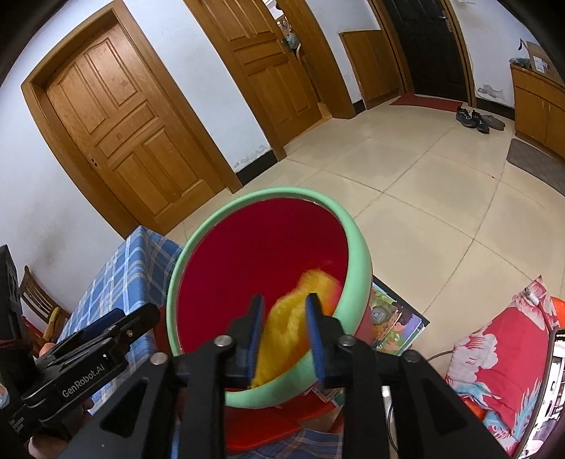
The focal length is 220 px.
**As seen in the photo, which lies farther from the camera: the spot at [452, 323] or the spot at [295, 334]? Reply in plain English.**
That would be the spot at [452, 323].

**Work out how far the spot at [242, 422] is from the camera's viewpoint. Reply in plain English.**
Close to 19.9 cm.

**Give the depth of the spot at [199, 105] relative to the camera. Reply in plain English.**
116.0 cm, roughly.

**Depth reading at the spot at [418, 156]? Reply in plain English.**
102.7 cm from the camera.

**How much distance separates the camera from the spot at [101, 223]? Reply in plain English.**
That's 116.3 cm.

